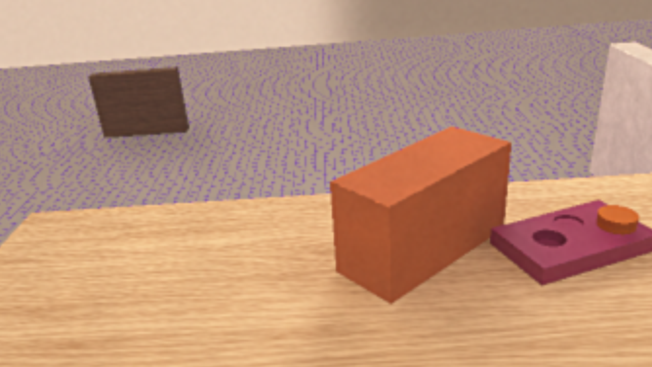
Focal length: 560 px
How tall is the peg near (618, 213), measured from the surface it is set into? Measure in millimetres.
13 mm.
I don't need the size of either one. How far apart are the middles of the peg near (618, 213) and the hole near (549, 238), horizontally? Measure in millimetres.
73 mm.
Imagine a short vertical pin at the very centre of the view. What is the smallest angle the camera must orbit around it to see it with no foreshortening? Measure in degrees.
26 deg.
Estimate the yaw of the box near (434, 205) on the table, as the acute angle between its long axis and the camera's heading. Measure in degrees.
50 deg.
